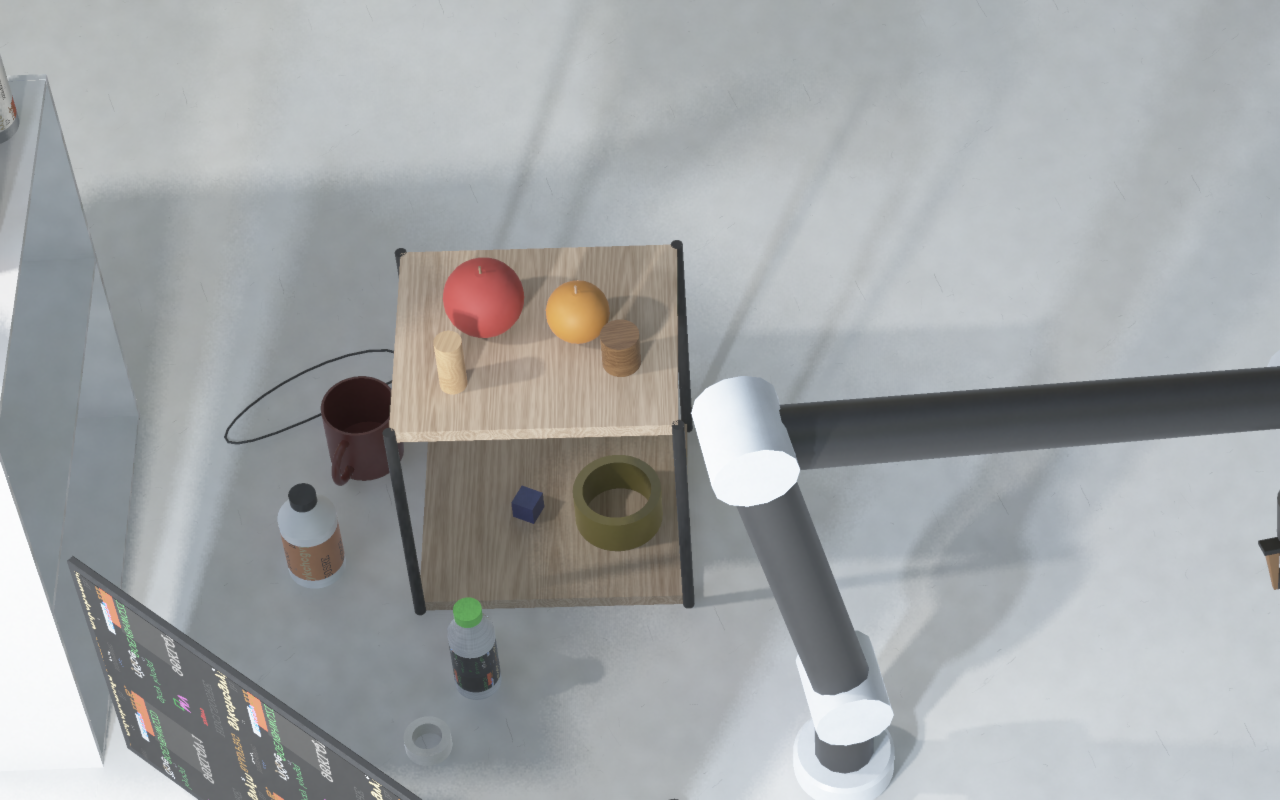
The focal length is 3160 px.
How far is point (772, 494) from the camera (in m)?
2.844
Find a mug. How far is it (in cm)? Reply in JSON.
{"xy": [357, 428], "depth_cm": 362.0}
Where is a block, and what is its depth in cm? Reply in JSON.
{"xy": [527, 504], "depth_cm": 349.3}
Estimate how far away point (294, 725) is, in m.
2.896
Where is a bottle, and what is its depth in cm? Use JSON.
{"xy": [473, 651], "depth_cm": 331.4}
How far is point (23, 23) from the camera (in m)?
4.064
